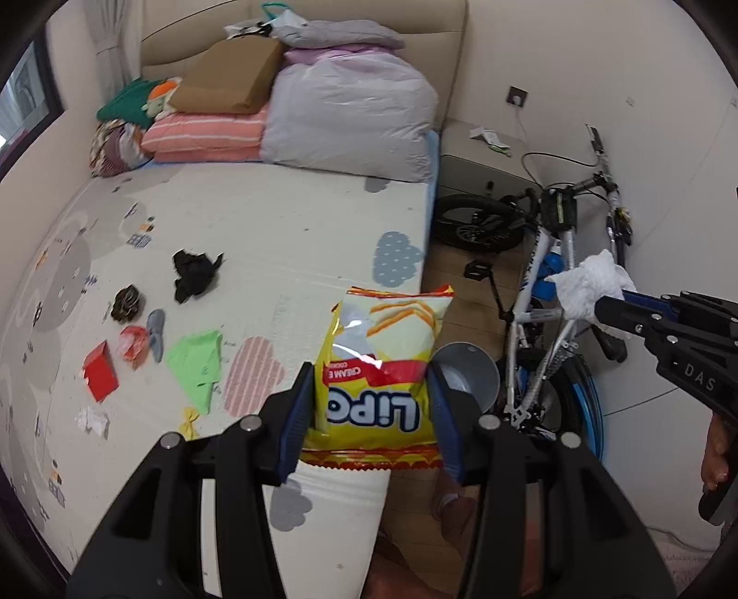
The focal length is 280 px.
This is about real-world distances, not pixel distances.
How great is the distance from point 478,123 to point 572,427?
51.27 inches

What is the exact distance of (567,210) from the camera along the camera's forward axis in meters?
0.673

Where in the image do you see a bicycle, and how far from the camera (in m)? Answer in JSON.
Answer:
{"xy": [531, 274], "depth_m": 0.795}

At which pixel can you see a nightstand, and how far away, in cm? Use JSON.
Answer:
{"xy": [480, 161], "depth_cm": 93.3}

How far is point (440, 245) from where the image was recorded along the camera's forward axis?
131.3cm

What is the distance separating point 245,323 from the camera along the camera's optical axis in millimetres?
533

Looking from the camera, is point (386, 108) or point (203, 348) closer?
point (203, 348)

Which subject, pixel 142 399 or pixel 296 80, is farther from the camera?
pixel 296 80

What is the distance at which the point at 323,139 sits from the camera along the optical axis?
0.684 m

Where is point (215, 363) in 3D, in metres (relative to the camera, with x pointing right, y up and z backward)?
(-0.302, -0.126, -0.480)

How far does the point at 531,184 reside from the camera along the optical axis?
0.909 metres

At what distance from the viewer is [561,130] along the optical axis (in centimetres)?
93.4

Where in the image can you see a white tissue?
(92, 419)

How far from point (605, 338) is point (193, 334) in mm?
914

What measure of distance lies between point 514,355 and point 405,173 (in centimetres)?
64.3

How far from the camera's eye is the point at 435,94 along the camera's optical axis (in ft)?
2.206

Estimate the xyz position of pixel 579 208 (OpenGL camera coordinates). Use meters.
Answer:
(0.789, 0.342, -0.817)

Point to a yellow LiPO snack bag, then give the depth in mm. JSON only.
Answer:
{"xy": [383, 332], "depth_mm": 105}

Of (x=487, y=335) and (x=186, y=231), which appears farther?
(x=487, y=335)

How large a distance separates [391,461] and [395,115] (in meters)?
0.765

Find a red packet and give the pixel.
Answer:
(98,375)

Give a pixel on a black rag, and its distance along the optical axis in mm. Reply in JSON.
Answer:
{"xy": [194, 274], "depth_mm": 519}

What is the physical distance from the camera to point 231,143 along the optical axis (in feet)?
2.420
